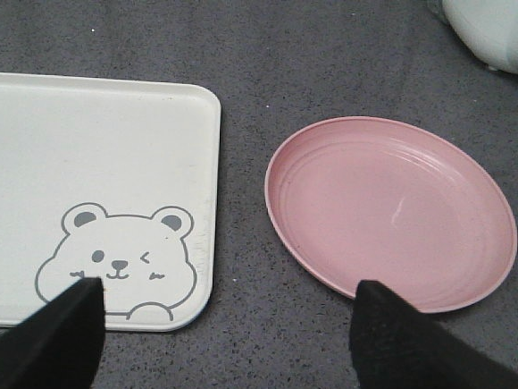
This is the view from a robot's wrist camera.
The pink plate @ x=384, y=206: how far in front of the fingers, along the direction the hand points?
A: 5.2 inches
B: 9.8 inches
B

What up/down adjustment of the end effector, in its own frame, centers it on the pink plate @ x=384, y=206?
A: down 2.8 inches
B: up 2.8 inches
A

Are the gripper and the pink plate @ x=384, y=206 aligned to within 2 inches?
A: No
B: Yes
A

